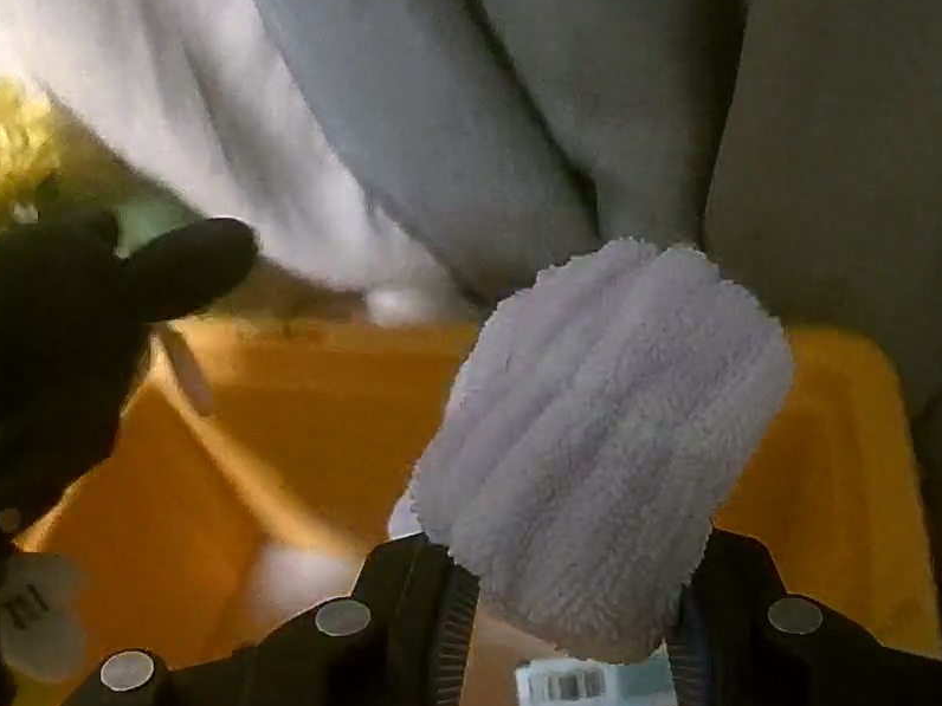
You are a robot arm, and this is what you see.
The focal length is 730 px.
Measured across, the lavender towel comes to 4 centimetres.
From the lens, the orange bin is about 26 centimetres away.
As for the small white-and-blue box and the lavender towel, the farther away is the small white-and-blue box.
